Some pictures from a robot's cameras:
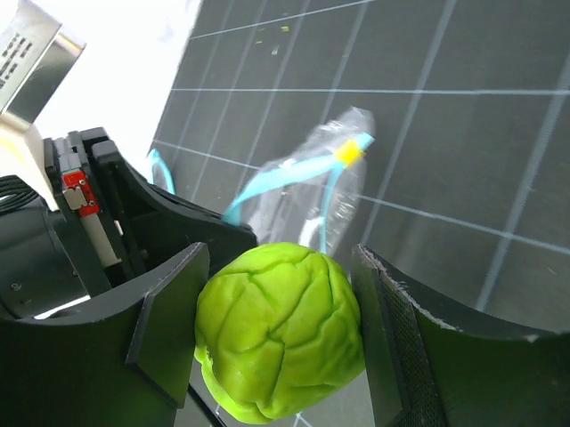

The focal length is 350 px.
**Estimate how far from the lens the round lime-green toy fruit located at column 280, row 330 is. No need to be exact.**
11 centimeters.

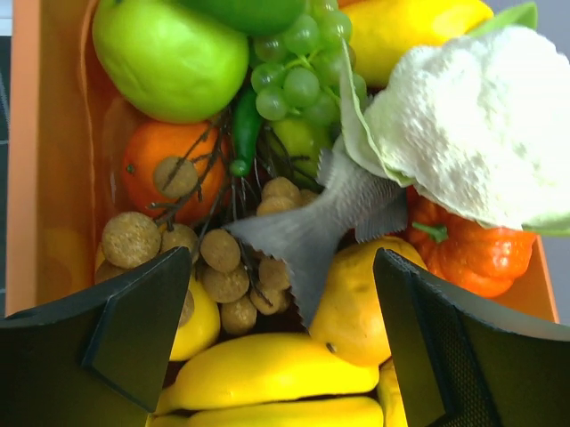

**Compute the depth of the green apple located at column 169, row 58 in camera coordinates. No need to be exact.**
16 centimeters.

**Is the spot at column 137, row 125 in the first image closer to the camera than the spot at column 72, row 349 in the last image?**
Nope.

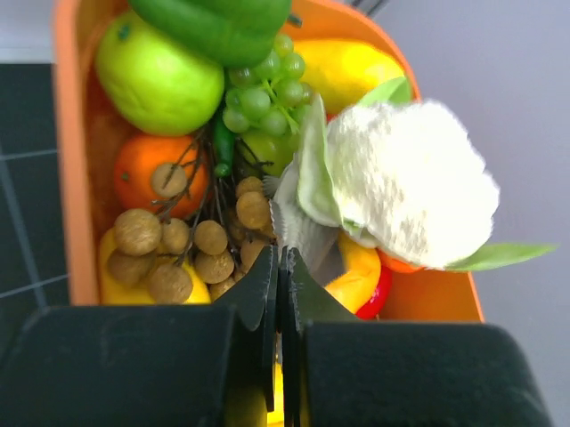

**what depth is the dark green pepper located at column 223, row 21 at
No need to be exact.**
18 centimeters.

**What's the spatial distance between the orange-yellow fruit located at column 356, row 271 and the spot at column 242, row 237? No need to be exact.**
8 centimeters.

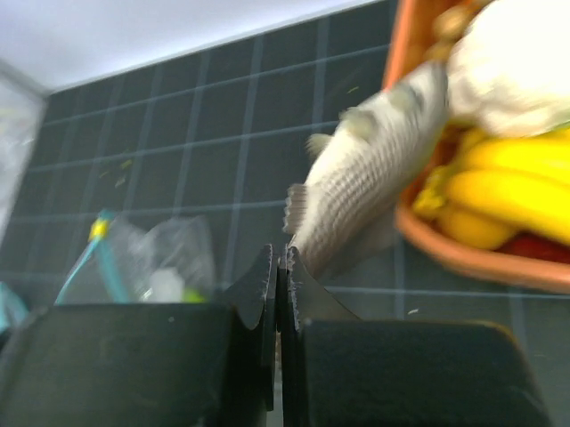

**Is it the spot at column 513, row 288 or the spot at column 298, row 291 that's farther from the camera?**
The spot at column 513, row 288.

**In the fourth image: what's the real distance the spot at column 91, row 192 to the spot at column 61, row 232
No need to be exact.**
9 centimeters.

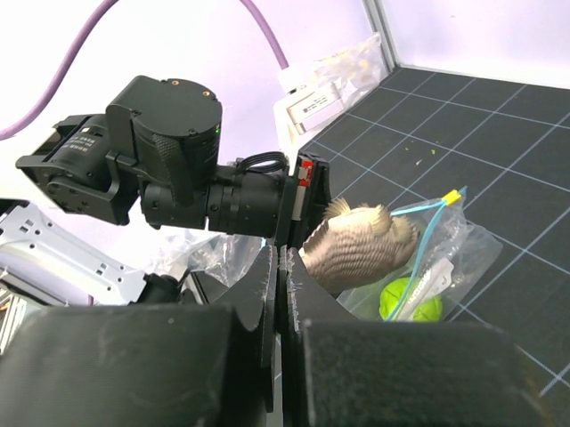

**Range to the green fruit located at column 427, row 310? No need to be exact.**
38 centimeters.

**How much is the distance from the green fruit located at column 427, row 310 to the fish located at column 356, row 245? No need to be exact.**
20 centimeters.

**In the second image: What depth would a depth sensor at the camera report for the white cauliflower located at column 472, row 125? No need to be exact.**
14 centimeters.

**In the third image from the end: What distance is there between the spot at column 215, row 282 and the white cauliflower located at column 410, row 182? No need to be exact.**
15 centimeters.

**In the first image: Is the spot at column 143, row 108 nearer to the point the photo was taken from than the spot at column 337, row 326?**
Nope.

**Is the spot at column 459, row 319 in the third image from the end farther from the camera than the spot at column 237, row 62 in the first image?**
Nope.

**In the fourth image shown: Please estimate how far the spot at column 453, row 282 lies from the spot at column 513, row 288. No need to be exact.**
5 centimeters.

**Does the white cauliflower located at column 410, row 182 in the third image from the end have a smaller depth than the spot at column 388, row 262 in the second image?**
Nope.

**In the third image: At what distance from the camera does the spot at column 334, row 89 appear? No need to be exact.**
28 centimeters.

